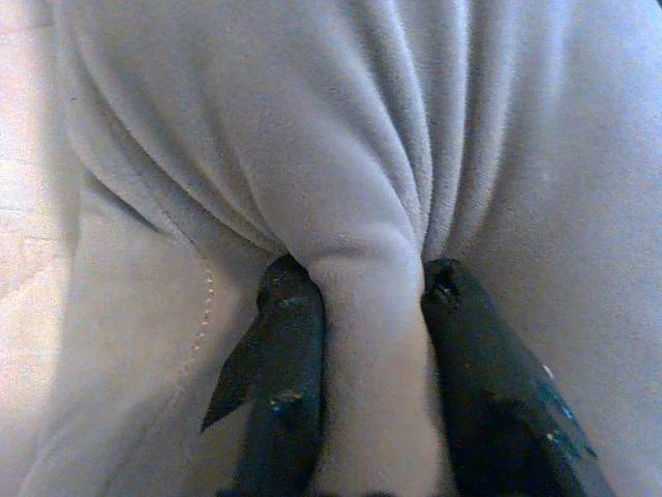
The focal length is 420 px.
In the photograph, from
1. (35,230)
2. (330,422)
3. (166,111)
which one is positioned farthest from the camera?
(35,230)

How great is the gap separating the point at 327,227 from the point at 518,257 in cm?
4.5

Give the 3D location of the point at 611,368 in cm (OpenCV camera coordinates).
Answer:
(5.5, 2.4, 8.4)

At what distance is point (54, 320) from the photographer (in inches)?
4.09

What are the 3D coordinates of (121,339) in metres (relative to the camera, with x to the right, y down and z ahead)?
(-0.051, 0.022, 0.101)

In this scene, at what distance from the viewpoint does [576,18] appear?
9.0cm

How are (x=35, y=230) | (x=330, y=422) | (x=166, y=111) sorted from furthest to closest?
(x=35, y=230) > (x=166, y=111) > (x=330, y=422)

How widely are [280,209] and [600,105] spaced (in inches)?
2.83

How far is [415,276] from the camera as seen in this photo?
0.248 ft

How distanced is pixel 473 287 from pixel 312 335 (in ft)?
0.10

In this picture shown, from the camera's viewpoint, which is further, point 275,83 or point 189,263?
point 189,263

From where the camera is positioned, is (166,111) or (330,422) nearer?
(330,422)

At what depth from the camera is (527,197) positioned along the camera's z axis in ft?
0.30

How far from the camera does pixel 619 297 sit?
0.09 m

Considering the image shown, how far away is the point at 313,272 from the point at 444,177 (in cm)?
3.4

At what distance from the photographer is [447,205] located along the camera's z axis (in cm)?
8.9

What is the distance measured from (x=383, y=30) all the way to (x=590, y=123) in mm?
50

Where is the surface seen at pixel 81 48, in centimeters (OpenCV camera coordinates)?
(-5.3, -4.2, 8.7)

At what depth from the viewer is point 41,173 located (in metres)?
0.13

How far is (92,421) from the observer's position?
88 millimetres

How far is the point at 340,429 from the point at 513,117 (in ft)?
0.23

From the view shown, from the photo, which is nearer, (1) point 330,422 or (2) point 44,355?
(1) point 330,422

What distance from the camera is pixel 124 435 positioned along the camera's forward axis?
0.09 meters
